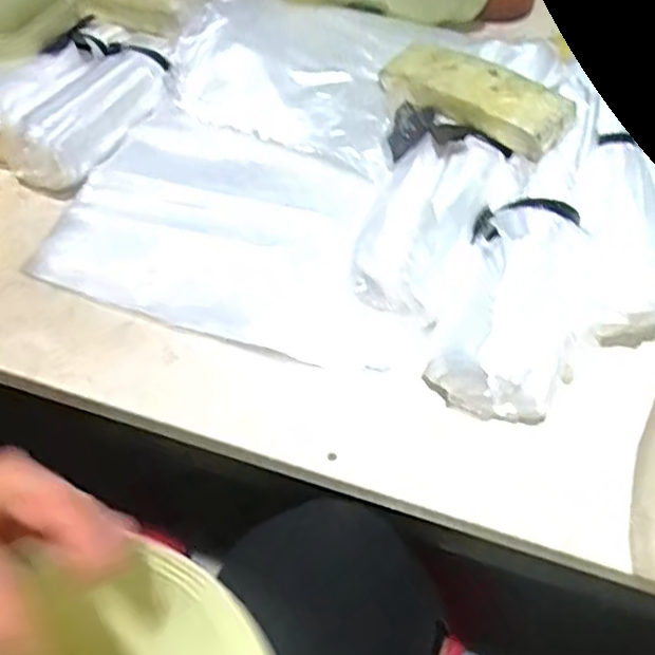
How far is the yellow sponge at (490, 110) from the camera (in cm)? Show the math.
Opposite edges: (387, 62), (566, 132)
Actual size ≈ 16.5 cm
Apparent size = √((566 - 387)² + (132 - 62)²) = 192 px
Focal length ≈ 670 px
Depth = focal length · actual size / apparent size = 670 · 16.5 / 192 = 57.6 cm
